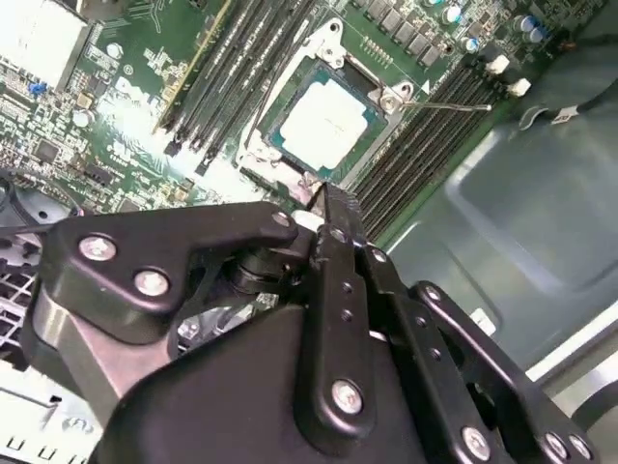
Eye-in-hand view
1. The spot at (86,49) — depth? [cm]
About 21.6 cm
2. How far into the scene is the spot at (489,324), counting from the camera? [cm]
About 17.7 cm
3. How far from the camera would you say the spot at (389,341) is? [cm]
About 9.6 cm
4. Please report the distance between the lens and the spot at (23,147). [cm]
About 23.8 cm
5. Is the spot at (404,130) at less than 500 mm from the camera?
Yes
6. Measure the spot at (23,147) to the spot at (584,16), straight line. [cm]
About 35.1 cm
